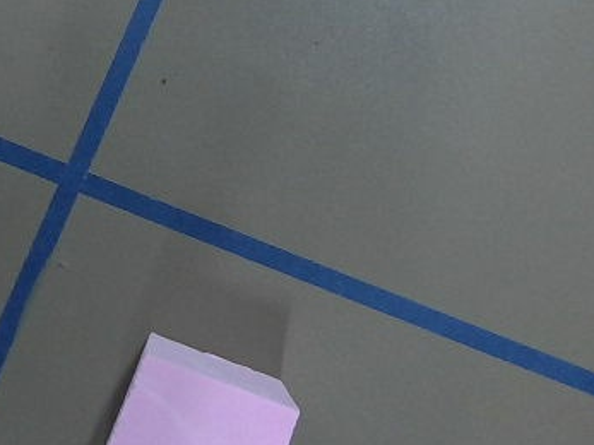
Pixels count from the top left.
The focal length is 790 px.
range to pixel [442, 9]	37.4 cm
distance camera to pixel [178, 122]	35.8 cm
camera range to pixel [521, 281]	37.9 cm
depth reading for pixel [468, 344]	37.6 cm
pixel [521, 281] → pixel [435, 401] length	6.8 cm
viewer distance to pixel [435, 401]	37.4 cm
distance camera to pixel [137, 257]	35.5 cm
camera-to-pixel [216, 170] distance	36.0 cm
